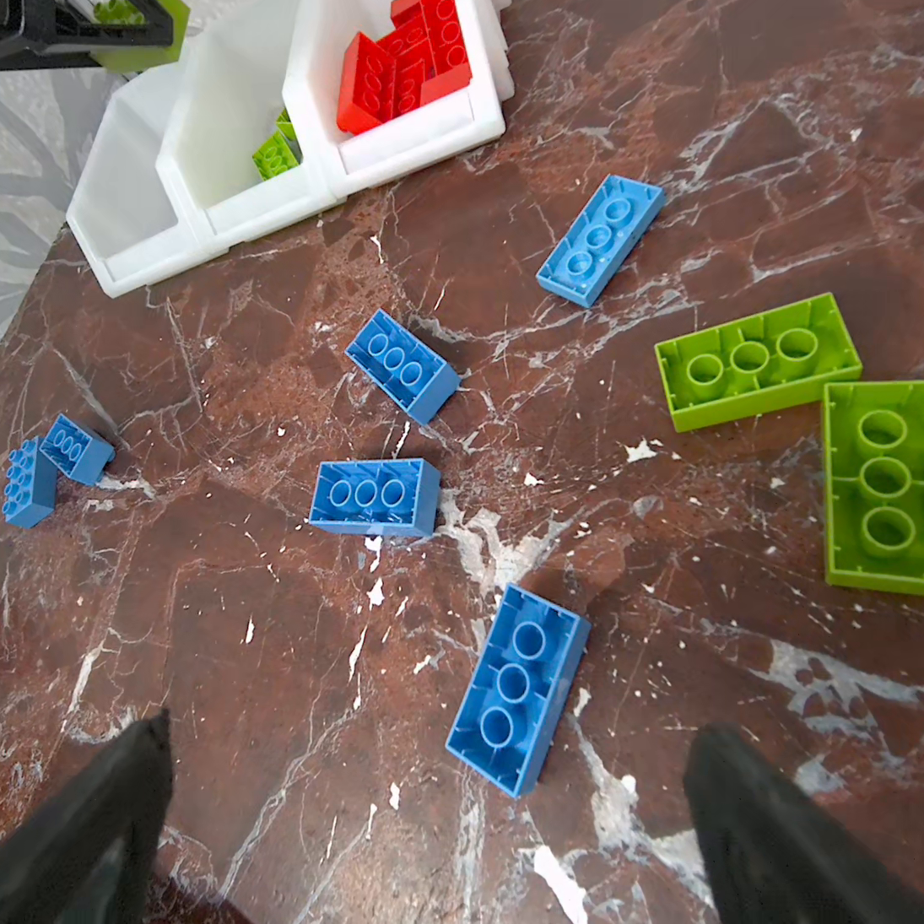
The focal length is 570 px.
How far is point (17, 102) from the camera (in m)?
0.698
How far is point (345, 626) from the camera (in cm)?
28.9
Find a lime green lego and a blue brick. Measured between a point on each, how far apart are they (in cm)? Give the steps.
Lime green lego: at (888, 504), depth ≈ 18.5 cm
Blue brick: at (511, 707), depth ≈ 21.8 cm
Difference in the image plane ≈ 14.0 cm
Depth difference = 21.8 - 18.5 = 3.3 cm
Distance = √(difference in the image plane² + depth difference²) = √(14.0² + 3.3²) = 14.4 cm
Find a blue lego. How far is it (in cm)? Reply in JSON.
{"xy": [387, 352], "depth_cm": 31.8}
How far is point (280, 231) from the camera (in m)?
0.451
